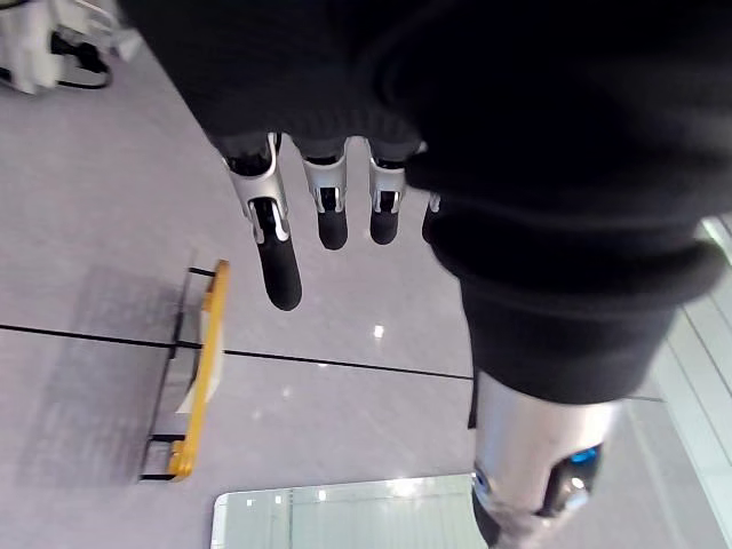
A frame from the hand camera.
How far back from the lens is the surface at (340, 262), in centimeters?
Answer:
77.9
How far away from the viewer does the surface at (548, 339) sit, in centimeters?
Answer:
8.6
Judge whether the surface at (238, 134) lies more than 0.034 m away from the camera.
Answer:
Yep
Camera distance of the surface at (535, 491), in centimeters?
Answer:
18.7
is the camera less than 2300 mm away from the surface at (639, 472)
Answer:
Yep
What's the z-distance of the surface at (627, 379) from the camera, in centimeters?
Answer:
9.6
